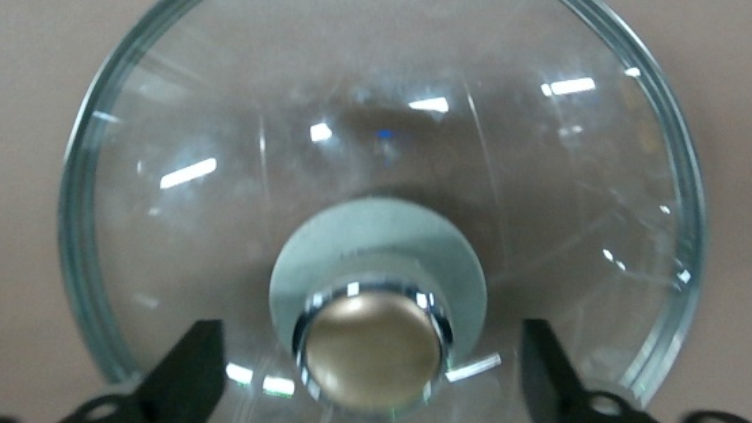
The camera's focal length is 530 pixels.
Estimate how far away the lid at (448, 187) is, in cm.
19.9
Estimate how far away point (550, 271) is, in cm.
20.3
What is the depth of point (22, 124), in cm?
19.1
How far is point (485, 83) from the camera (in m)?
0.188
